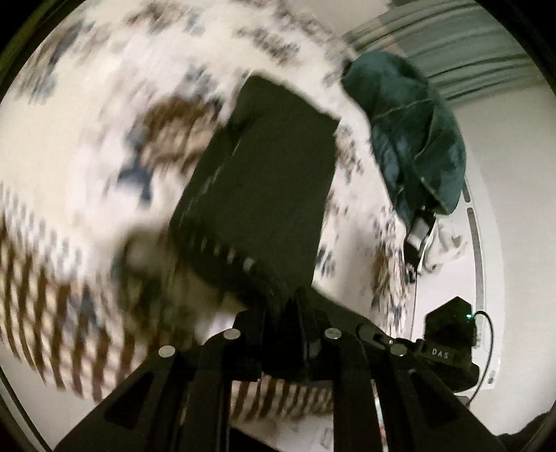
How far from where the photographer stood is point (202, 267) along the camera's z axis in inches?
8.61

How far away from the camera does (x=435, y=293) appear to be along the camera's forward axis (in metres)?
0.666

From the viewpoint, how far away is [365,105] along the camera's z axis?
61.0cm

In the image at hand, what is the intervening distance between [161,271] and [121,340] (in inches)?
3.49

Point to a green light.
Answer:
(469,316)

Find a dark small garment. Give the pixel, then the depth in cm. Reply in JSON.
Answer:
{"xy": [264, 181], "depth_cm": 29.2}

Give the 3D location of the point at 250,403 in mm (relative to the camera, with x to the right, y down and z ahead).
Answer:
(-38, 230, 217)

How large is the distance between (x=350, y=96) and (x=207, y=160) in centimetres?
63.7

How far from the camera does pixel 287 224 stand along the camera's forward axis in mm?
306

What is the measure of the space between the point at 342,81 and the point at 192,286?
0.768 meters

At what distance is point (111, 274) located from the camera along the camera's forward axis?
6.14 inches

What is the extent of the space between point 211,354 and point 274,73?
0.517m

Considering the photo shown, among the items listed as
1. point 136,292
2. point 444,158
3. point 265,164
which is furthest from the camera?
point 444,158

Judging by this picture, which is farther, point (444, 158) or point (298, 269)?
point (444, 158)

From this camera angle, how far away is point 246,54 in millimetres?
336

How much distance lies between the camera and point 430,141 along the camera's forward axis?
2.118ft

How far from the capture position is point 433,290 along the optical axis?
0.681m

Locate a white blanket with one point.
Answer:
(87, 167)

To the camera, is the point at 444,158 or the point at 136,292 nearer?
the point at 136,292

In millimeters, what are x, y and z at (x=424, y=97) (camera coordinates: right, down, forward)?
(626, -584, 607)
